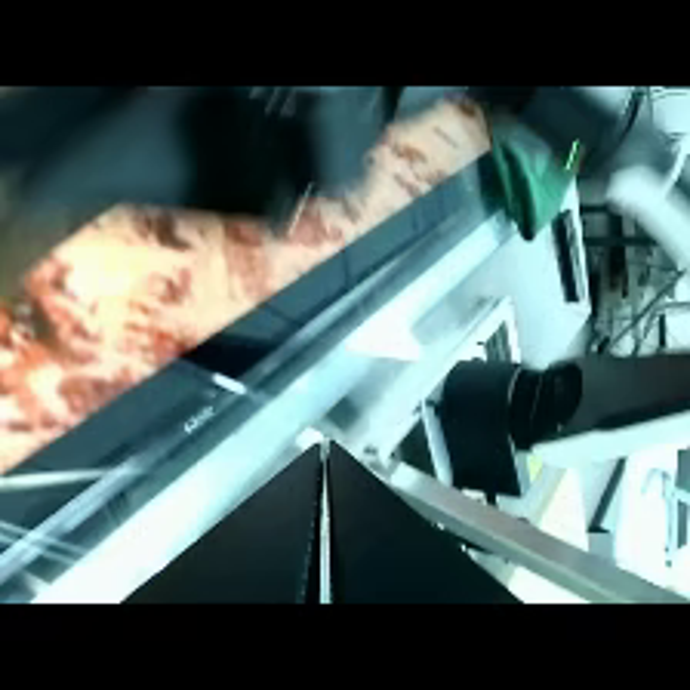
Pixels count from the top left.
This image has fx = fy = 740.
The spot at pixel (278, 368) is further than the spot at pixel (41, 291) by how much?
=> The spot at pixel (278, 368) is farther from the camera than the spot at pixel (41, 291) by 17.6 cm.
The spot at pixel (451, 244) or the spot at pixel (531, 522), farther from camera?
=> Of the spot at pixel (451, 244) and the spot at pixel (531, 522), the one farther from the camera is the spot at pixel (531, 522).
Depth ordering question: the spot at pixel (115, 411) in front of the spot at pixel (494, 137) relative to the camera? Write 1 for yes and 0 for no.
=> 1
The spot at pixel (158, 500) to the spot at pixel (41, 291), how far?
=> Taking depth into account, the spot at pixel (158, 500) and the spot at pixel (41, 291) are 15.5 cm apart.
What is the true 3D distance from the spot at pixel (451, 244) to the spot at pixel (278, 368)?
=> In the real scene, the spot at pixel (451, 244) and the spot at pixel (278, 368) are separated by 31.3 cm, point to point.
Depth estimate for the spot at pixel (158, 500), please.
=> The spot at pixel (158, 500) sits 47.6 cm from the camera.
